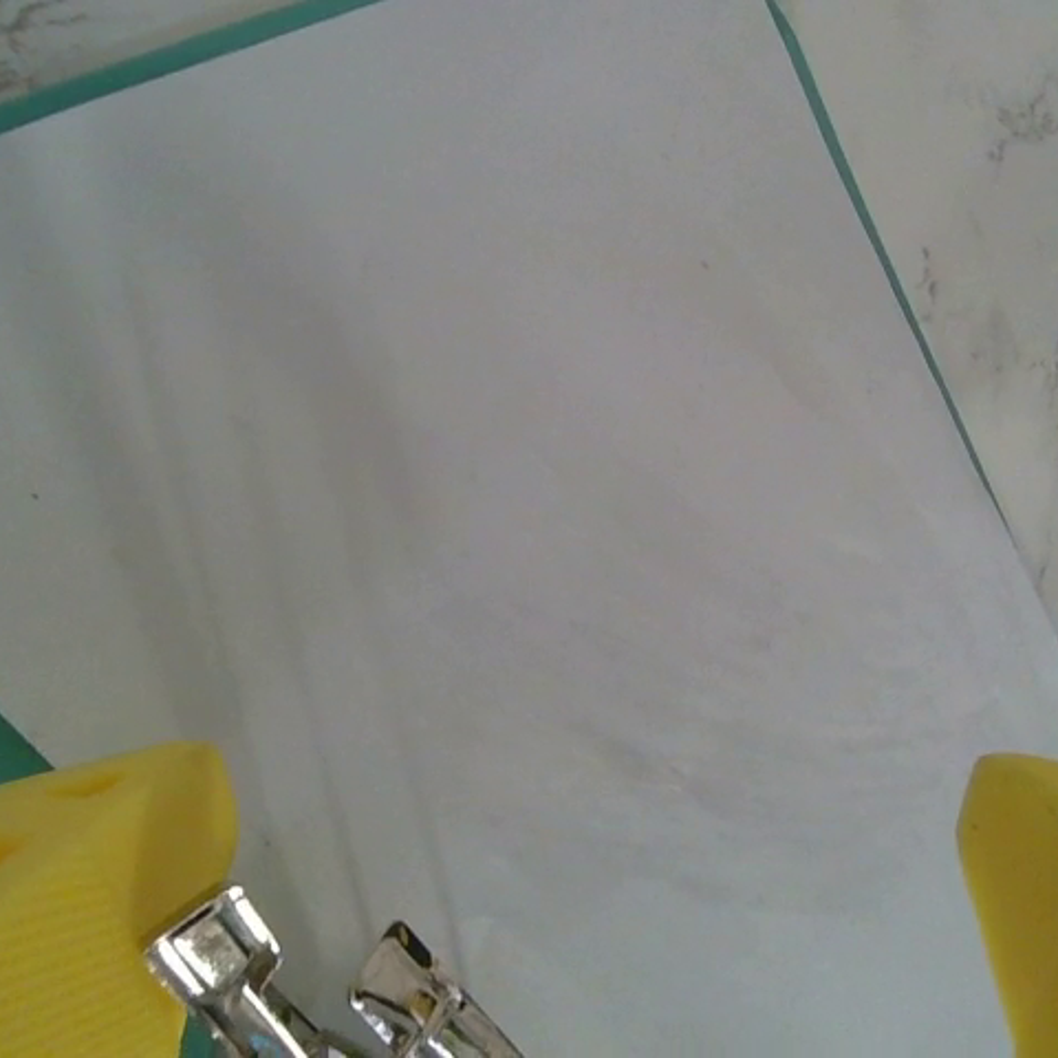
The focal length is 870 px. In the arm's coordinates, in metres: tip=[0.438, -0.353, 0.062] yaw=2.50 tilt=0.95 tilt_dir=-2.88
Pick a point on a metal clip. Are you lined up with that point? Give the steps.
Metal clip: at (254, 1003)
Spot straight below the gripper: (412, 762)
Gap right in the image ≈ -0.022 m
Gap up in the image ≈ -0.028 m
Image right, in the arm's axes = (cos(yaw), sin(yaw)) = (cos(2.50), sin(2.50)) = (-0.801, 0.598)
Image up, in the arm's axes = (-sin(yaw), cos(yaw)) = (-0.598, -0.801)
Move = gap right × image right + gap up × image up = -0.022 × (-0.801, 0.598) + (-0.028) × (-0.598, -0.801) = (0.034, 0.009) m
Goal = tip + move = (0.438, -0.353) + (0.034, 0.009) = (0.472, -0.344) m
Length of the move = √(0.034² + 0.009²) = 0.035 m
Lined up (within 0.02 m)? 0.035 ≥ 0.02, so no
